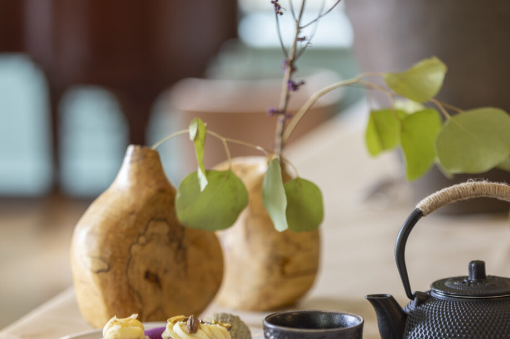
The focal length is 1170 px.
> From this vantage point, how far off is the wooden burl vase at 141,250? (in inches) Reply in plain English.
The camera is separated from the wooden burl vase at 141,250 by 41.3 inches.
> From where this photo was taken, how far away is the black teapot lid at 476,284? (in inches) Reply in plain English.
Measured from the camera, the black teapot lid at 476,284 is 35.3 inches away.
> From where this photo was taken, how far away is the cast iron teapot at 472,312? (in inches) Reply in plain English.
From the lens, the cast iron teapot at 472,312 is about 34.8 inches away.
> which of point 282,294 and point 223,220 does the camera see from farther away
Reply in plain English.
Of point 282,294 and point 223,220, the more distant from the viewpoint is point 282,294.
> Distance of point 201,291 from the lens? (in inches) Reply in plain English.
The z-distance from the camera to point 201,291 is 43.4 inches.
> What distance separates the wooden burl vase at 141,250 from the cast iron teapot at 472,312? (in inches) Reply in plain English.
distance from the wooden burl vase at 141,250 to the cast iron teapot at 472,312 is roughly 12.7 inches
